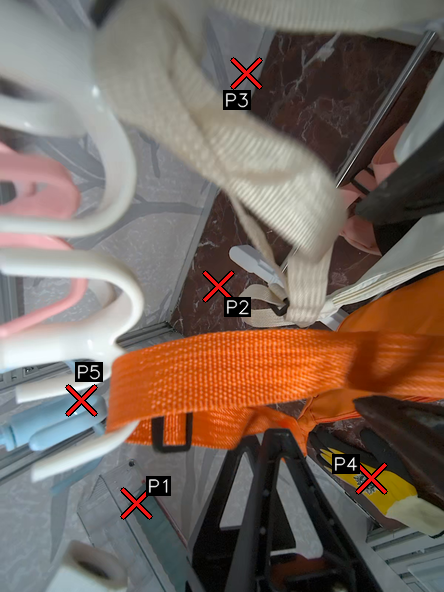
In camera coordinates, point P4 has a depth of 461 mm.
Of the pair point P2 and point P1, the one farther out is point P2.
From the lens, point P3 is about 511 mm away.
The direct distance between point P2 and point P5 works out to 495 mm.
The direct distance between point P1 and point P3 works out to 800 mm.
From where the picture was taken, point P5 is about 158 mm away.
